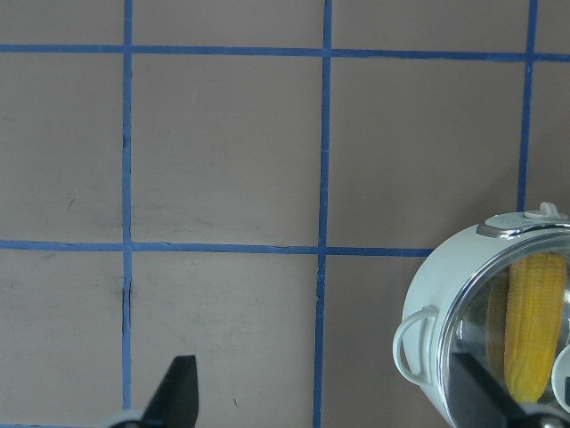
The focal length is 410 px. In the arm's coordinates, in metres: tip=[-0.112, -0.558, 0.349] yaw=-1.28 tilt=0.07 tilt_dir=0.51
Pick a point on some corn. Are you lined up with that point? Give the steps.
Corn: pixel (534, 325)
Where the gripper would land: (302, 250)
Offset right in the picture: about 0.232 m
Offset up in the picture: about -0.067 m
Picture right, in the arm's axes = (cos(yaw), sin(yaw)) = (cos(-1.28), sin(-1.28)) = (0.287, -0.958)
Picture up, in the arm's axes = (-sin(yaw), cos(yaw)) = (0.958, 0.287)
Move = offset right * picture right + offset up * picture up = 0.232 * (0.287, -0.958) + (-0.067) * (0.958, 0.287) = (0.002, -0.241) m
Goal = tip + move = (-0.112, -0.558) + (0.002, -0.241) = (-0.110, -0.799) m
Distance to move = sqrt(0.002^2 + (-0.241)^2) = 0.241 m
Lined up (within 0.02 m)? 0.241 >= 0.02, so no
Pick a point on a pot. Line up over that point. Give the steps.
Pot: pixel (436, 312)
Where the gripper would land: (302, 250)
Offset right in the picture: about 0.123 m
Offset up in the picture: about -0.044 m
Picture right, in the arm's axes = (cos(yaw), sin(yaw)) = (cos(-1.28), sin(-1.28)) = (0.287, -0.958)
Picture up, in the arm's axes = (-sin(yaw), cos(yaw)) = (0.958, 0.287)
Move = offset right * picture right + offset up * picture up = 0.123 * (0.287, -0.958) + (-0.044) * (0.958, 0.287) = (-0.007, -0.130) m
Goal = tip + move = (-0.112, -0.558) + (-0.007, -0.130) = (-0.119, -0.688) m
Distance to move = sqrt((-0.007)^2 + (-0.130)^2) = 0.130 m
Lined up before moving (within 0.02 m)? 0.130 >= 0.02, so no
